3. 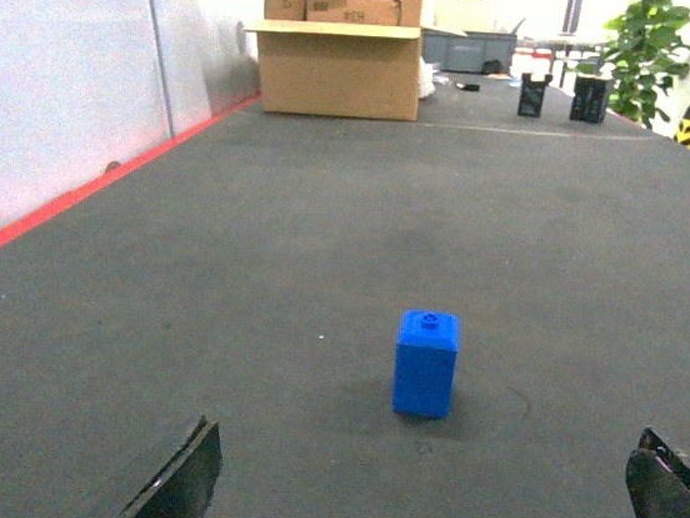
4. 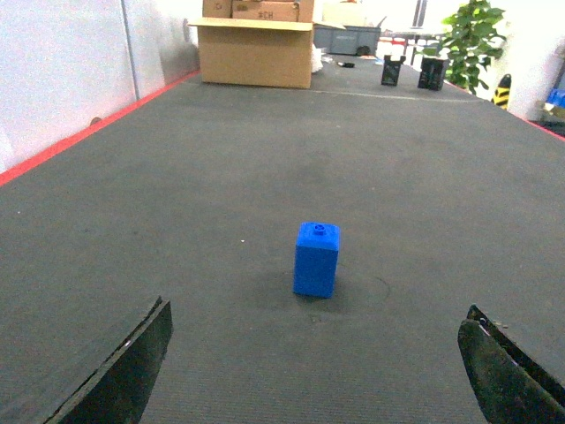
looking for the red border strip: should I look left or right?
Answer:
left
